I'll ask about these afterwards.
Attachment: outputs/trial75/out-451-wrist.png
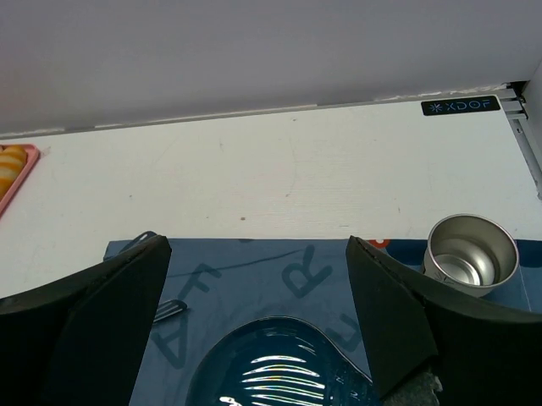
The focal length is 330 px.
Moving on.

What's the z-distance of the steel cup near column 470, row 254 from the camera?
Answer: 36.7 cm
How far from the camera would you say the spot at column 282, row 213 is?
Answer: 47.7 cm
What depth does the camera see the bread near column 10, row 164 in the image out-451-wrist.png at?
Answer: 61.5 cm
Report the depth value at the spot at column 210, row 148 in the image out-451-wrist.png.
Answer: 57.8 cm
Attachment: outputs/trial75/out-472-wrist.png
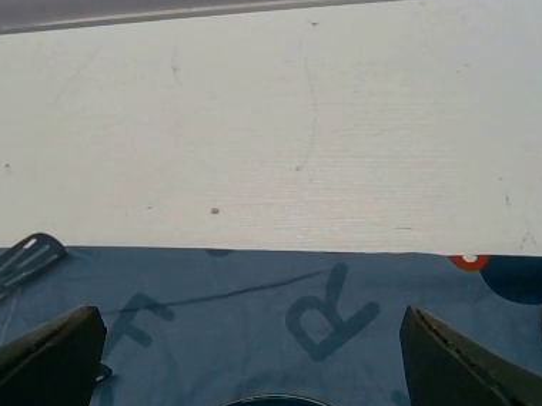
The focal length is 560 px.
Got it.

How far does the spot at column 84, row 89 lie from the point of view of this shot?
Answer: 53.9 cm
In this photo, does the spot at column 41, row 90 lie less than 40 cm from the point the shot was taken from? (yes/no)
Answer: No
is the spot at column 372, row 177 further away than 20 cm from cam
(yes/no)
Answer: Yes
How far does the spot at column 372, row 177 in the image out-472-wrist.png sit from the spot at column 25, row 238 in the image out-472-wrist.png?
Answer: 28.4 cm
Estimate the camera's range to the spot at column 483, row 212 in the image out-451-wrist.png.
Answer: 41.8 cm
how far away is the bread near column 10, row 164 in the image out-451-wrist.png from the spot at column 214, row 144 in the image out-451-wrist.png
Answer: 39.1 cm
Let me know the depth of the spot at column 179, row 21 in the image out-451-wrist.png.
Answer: 49.8 cm
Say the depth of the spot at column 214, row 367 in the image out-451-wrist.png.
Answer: 35.2 cm
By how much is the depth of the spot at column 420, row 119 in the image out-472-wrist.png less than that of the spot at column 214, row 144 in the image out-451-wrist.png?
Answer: 13.1 cm
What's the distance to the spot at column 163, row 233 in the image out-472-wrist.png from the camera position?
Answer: 43.8 cm
